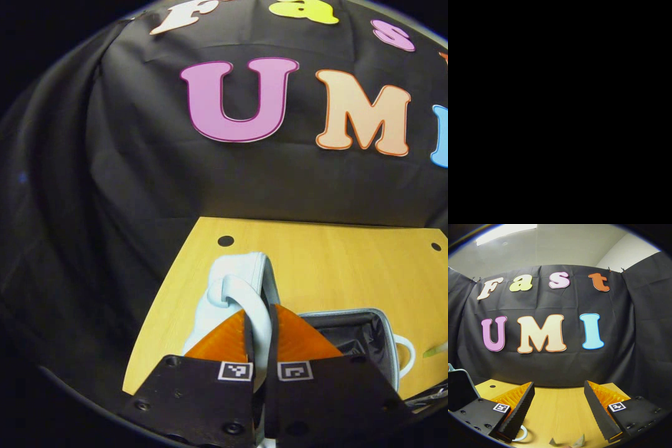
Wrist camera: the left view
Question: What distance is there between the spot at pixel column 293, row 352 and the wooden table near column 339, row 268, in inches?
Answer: 20.1 inches

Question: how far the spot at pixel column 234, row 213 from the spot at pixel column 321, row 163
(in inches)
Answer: 14.1 inches

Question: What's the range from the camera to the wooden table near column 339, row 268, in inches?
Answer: 19.1 inches

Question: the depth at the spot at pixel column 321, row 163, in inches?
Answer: 20.5 inches

